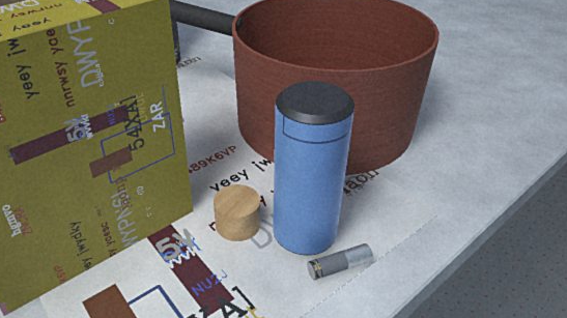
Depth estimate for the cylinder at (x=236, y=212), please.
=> 14.7 inches
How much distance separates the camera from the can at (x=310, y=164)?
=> 12.5 inches
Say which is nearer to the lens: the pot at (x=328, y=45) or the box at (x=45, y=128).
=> the box
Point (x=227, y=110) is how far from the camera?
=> 21.4 inches
